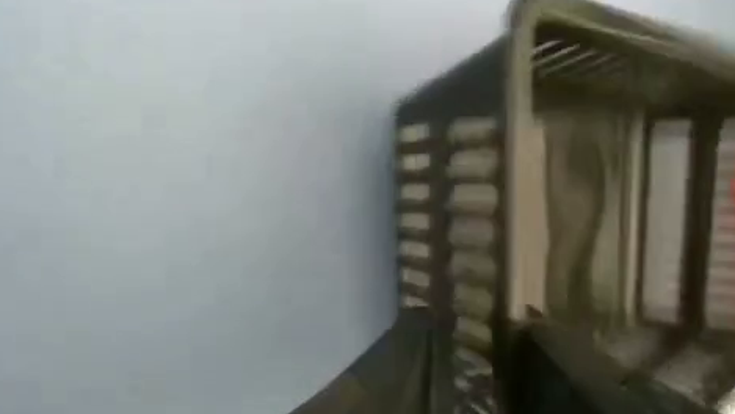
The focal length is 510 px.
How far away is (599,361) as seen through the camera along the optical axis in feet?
0.24

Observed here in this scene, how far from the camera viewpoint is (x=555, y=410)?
0.07 metres

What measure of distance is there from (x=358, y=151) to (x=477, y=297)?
0.06 meters

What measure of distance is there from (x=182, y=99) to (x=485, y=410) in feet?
0.29

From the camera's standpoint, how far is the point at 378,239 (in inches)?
5.59

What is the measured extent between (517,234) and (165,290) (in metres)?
0.07

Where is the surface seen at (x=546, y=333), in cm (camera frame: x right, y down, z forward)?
(3.1, 2.2, 8.5)

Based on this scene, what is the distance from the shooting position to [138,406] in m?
0.11

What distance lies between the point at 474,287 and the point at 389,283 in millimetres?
47

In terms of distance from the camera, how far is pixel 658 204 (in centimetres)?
18.4

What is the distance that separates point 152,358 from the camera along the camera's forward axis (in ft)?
0.36

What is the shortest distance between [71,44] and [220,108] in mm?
29

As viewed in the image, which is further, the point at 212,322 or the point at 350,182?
the point at 350,182

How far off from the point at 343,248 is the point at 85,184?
0.06 m

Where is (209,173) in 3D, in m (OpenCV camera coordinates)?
(-0.034, -0.007, 0.116)

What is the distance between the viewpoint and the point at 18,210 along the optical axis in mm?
97

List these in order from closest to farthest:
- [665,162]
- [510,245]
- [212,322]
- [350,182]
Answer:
[510,245] → [212,322] → [350,182] → [665,162]

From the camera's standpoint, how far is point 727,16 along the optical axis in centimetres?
28.7

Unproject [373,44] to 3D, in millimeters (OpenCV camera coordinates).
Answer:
(2, -44, 142)

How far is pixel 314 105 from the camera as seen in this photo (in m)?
0.13

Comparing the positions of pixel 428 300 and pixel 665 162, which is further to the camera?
pixel 665 162

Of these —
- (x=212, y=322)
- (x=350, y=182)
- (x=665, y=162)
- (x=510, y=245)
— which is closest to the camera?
(x=510, y=245)
